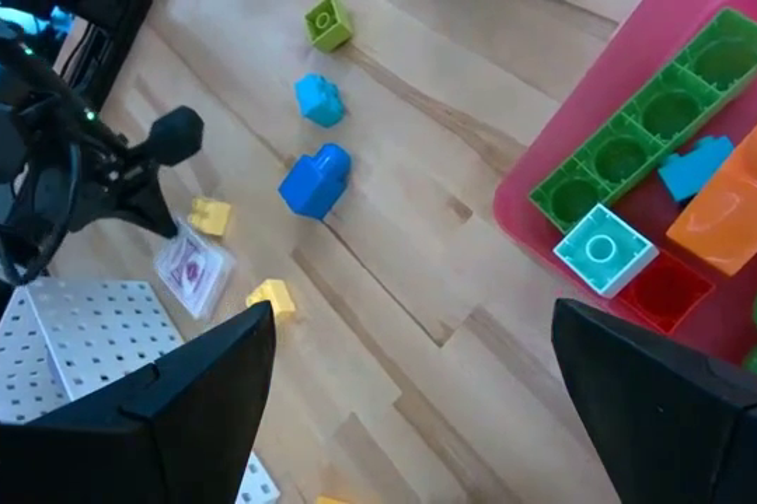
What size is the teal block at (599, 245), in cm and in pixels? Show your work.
True span: about 3.4 cm
Edges: (578, 225), (633, 277)
Apparent span = sqrt((633 - 578)^2 + (277 - 225)^2) = 76 px
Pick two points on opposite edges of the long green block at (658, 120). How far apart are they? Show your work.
True span: about 3.4 cm
Edges: (634, 95), (680, 143)
Apparent span = sqrt((680 - 634)^2 + (143 - 95)^2) = 66 px
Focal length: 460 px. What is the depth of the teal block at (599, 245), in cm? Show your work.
Depth = focal length * true span / apparent span = 460 * 3.4 / 76 = 20.6 cm
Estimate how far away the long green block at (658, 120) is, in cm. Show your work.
Depth = focal length * true span / apparent span = 460 * 3.4 / 66 = 23.7 cm
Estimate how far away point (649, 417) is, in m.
0.074
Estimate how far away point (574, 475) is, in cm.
26.3
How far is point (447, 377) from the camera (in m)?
0.312
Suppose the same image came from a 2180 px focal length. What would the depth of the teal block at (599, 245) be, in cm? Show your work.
Depth = focal length * true span / apparent span = 2180 * 3.4 / 76 = 97.5 cm
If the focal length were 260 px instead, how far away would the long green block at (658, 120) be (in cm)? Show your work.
Depth = focal length * true span / apparent span = 260 * 3.4 / 66 = 13.4 cm
